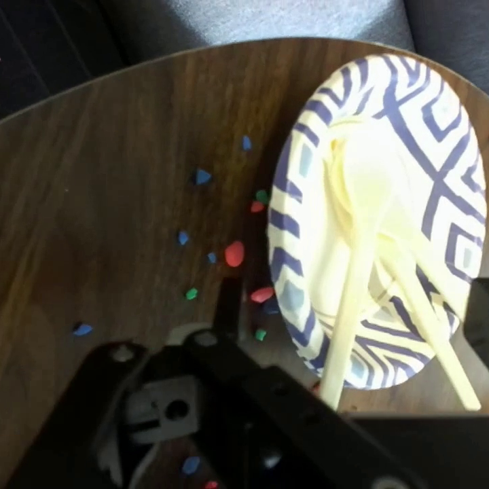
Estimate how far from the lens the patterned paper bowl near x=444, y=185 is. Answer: 26.4 cm, roughly.
